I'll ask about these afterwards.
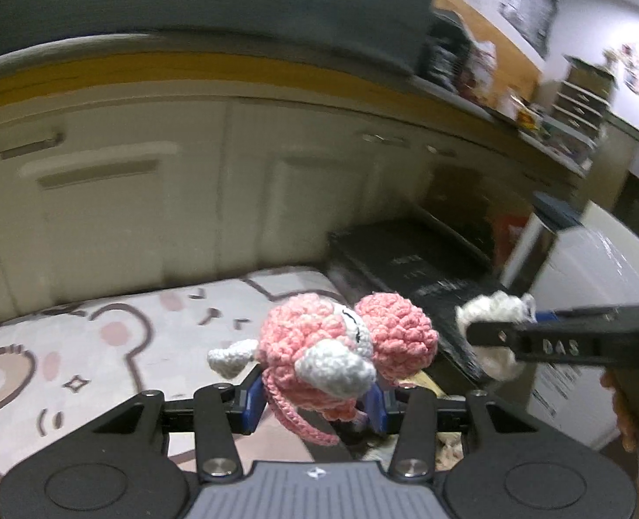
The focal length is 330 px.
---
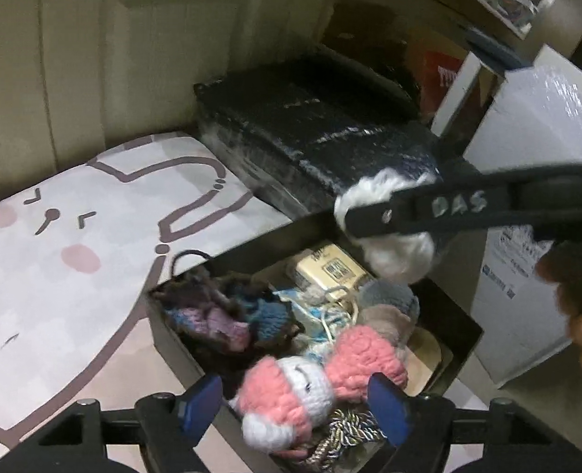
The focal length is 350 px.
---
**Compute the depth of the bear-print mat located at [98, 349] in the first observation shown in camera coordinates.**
Approximately 34.3cm.

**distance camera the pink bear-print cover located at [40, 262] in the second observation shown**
Somewhere near 27.6cm.

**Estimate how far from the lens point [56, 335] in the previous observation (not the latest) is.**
Roughly 33.5cm.

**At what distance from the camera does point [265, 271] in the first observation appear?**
Roughly 56.2cm from the viewpoint.

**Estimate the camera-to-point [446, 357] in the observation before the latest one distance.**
It's roughly 38.4cm from the lens.

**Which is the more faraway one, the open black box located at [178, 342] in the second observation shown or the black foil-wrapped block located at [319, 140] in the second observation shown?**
I think the black foil-wrapped block.

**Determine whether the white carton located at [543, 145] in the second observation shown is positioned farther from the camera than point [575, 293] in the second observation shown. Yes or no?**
yes

